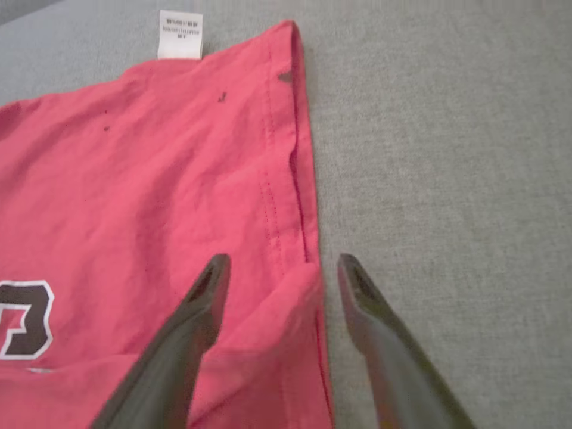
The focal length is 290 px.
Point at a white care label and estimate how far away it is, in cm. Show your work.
Pixel: (181, 34)
Endpoints: (159, 34), (202, 36)
Apparent size = sqrt((202 - 159)^2 + (36 - 34)^2) = 43 px
Real size: about 2.6 cm
Distance = focal length * real size / apparent size = 290 * 2.6 / 43 = 17.5 cm
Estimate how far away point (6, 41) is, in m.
0.252
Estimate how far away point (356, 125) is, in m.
0.155
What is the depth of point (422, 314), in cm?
12.9
